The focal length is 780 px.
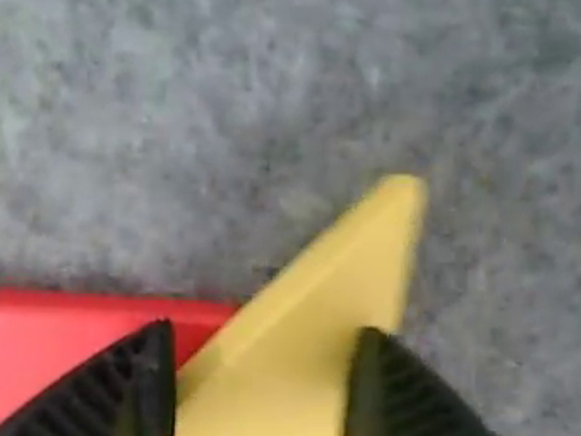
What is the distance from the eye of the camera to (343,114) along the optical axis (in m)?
0.122

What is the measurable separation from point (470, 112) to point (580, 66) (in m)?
0.017

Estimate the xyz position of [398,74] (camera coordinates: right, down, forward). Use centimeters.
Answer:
(1.6, -2.2, 12.1)

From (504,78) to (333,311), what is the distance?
0.044 meters

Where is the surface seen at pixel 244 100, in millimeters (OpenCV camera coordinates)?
(-7, -18, 120)

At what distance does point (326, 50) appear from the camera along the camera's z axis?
11.9cm

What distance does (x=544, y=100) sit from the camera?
0.124 meters

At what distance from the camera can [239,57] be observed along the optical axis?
0.388 ft

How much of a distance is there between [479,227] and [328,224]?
0.95 inches

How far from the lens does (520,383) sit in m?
0.137

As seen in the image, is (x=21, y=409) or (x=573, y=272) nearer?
(x=21, y=409)

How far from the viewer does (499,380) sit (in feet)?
0.448

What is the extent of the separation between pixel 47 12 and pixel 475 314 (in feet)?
0.275

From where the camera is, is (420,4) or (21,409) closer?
(21,409)

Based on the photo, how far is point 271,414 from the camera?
0.121 m

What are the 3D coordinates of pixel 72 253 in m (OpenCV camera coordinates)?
(-0.035, 0.006, 0.124)

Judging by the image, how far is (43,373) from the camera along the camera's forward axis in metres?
0.122

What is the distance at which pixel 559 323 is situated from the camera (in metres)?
0.135

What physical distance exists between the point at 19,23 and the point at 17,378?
0.055 m

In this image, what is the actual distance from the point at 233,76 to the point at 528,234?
5.4 cm

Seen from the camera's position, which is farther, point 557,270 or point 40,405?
point 557,270
